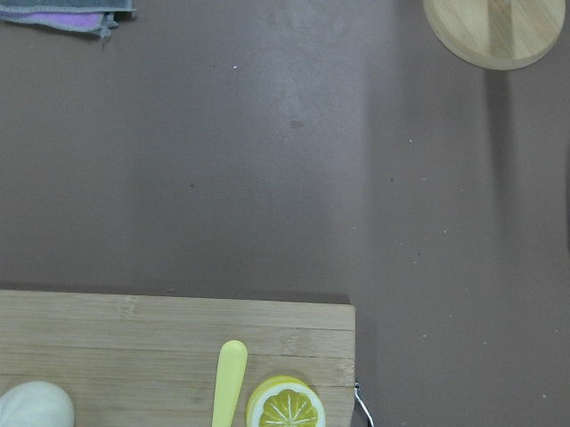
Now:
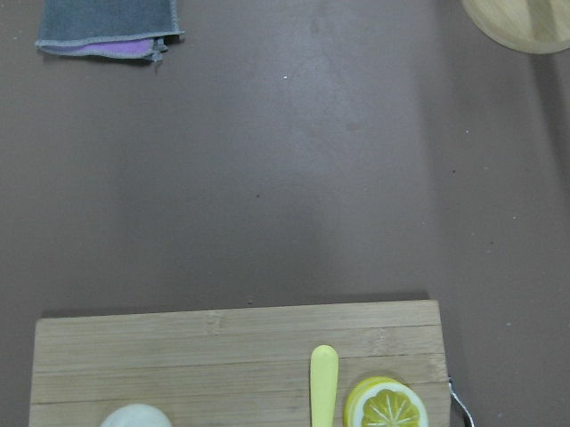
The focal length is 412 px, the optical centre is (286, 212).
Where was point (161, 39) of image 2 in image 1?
[111, 15]
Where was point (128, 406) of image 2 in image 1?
[30, 383]
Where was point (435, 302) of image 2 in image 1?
[352, 308]
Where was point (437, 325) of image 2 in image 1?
[351, 330]
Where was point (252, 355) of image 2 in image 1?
[163, 343]
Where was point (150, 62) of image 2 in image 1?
[98, 38]
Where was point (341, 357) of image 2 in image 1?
[251, 353]
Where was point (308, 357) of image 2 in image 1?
[218, 350]
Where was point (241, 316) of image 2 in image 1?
[157, 304]
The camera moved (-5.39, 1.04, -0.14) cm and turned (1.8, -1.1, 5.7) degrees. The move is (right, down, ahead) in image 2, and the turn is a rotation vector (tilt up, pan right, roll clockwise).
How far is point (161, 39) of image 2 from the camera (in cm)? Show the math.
In image 1: (111, 15)
Lens distortion: small
Without the rotation = (111, 15) rotated by (-1.8, 1.1, -5.7) degrees = (105, 50)
Shift in x = 105 - 161 = -56 px
Pixels from centre = 105 - 286 = -181 px
Depth = (focal length · move right - pixels from centre · move ahead) / shift = (412 · (-5.39) - (-181) · (-0.14)) / (-56) = (-2220.68 - 25.34) / (-56) = -2246.02 / (-56) = 40.1 cm
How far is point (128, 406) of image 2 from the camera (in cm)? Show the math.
In image 1: (30, 383)
Lens distortion: small
Without the rotation = (30, 383) rotated by (-1.8, 1.1, -5.7) degrees = (56, 421)
Shift in x = 56 - 128 = -72 px
Pixels from centre = 56 - 286 = -230 px
Depth = (focal length · move right - pixels from centre · move ahead) / shift = (412 · (-5.39) - (-230) · (-0.14)) / (-72) = (-2220.68 - 32.2) / (-72) = -2252.88 / (-72) = 31.3 cm
